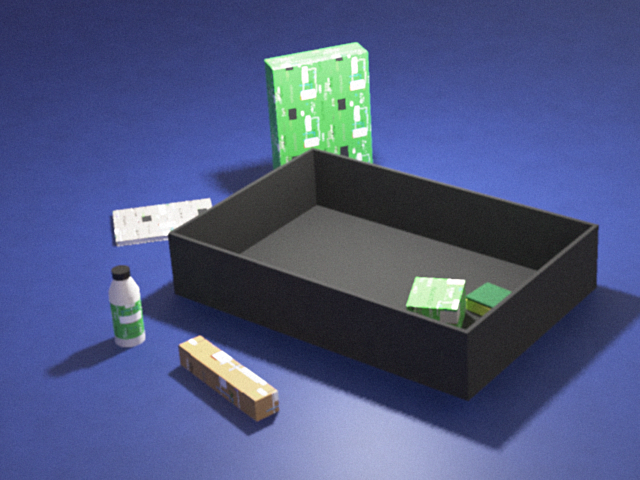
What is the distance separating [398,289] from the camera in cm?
252.4

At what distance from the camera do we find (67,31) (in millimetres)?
3778

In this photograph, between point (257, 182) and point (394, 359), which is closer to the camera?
point (394, 359)

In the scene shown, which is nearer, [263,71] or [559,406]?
[559,406]

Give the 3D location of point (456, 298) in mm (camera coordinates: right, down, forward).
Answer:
(218, 94, 2369)

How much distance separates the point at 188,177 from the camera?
2.971 m

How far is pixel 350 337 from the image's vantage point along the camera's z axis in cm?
232.8

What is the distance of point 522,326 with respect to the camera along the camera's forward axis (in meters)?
2.308

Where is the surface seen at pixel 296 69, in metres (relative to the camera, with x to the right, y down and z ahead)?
(-0.043, -0.311, 2.697)

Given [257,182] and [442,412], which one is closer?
[442,412]

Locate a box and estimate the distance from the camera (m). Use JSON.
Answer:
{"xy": [319, 103], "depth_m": 2.744}

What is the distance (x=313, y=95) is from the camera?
8.964 feet

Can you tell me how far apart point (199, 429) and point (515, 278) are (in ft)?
2.130

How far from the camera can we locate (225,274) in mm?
2454

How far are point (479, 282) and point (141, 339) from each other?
582 mm

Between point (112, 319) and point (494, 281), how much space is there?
0.650 metres

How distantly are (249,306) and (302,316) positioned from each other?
0.115 metres

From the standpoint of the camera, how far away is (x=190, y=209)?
2820 mm
